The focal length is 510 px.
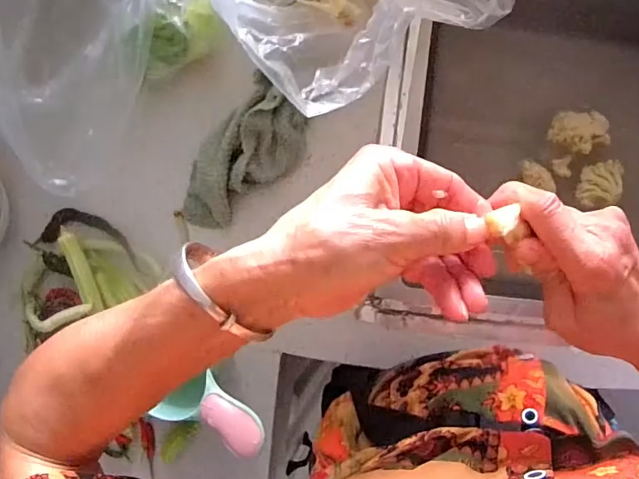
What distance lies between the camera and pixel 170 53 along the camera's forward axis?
1.537 ft

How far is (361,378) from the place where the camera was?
449mm

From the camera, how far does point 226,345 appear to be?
9.62 inches

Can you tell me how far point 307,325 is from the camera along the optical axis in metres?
0.502

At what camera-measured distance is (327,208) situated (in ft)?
0.724

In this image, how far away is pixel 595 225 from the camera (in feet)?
0.761

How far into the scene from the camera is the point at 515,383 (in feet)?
1.250

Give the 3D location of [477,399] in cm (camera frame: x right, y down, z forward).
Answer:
(12.0, 12.8, 37.6)

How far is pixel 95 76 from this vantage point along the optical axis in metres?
0.467

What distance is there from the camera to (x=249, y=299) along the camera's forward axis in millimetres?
228

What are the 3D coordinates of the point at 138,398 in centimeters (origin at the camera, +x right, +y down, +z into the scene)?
(-9.5, 8.4, 24.8)
